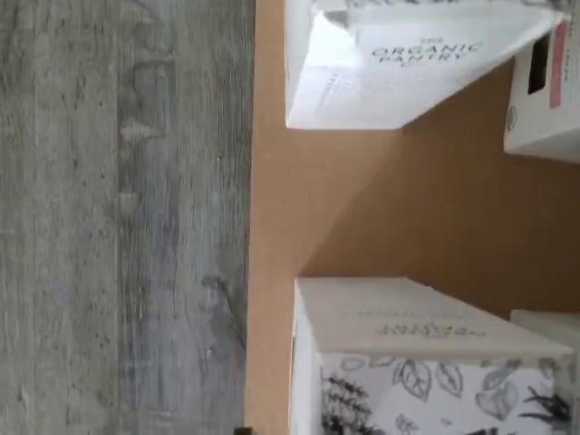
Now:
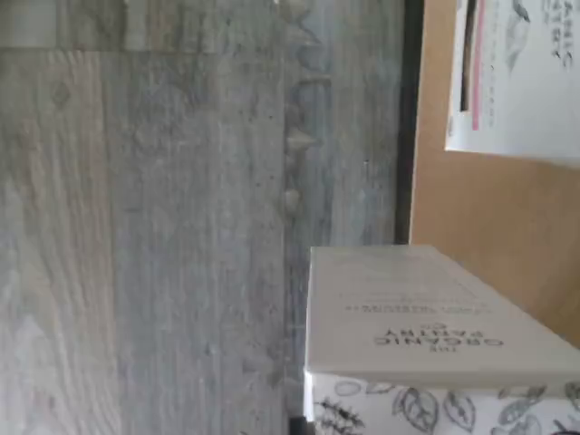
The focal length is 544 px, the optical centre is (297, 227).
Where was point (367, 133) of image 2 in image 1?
[219, 124]
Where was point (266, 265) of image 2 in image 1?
[96, 284]
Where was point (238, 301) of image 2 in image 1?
[60, 331]
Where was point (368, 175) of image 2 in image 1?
[222, 174]
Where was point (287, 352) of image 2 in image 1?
[124, 397]
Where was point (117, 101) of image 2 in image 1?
out of view
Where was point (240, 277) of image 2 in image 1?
[62, 300]
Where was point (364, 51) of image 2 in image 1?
[213, 29]
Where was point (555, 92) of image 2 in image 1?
out of view
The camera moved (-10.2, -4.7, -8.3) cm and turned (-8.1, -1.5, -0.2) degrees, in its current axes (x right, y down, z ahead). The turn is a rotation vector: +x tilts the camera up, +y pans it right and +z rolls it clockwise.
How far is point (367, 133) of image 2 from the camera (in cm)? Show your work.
In image 1: (219, 124)
Lens distortion: small
Corrected for the turn = (219, 124) rotated by (8.1, 1.5, 0.2) degrees = (231, 42)
Shift in x = 231 - 367 = -136 px
Pixels from centre = 231 - 297 = -66 px
Depth = (focal length · move right - pixels from centre · move ahead) / shift = (544 · (-10.2) - (-66) · (-8.3)) / (-136) = (-5548.8 - 547.8) / (-136) = -6096.6 / (-136) = 44.8 cm
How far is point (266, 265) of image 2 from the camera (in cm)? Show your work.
In image 1: (96, 284)
Lens distortion: small
Corrected for the turn = (96, 284) rotated by (8.1, 1.5, 0.2) degrees = (113, 206)
Shift in x = 113 - 266 = -153 px
Pixels from centre = 113 - 297 = -184 px
Depth = (focal length · move right - pixels from centre · move ahead) / shift = (544 · (-10.2) - (-184) · (-8.3)) / (-153) = (-5548.8 - 1527.2) / (-153) = -7076 / (-153) = 46.2 cm
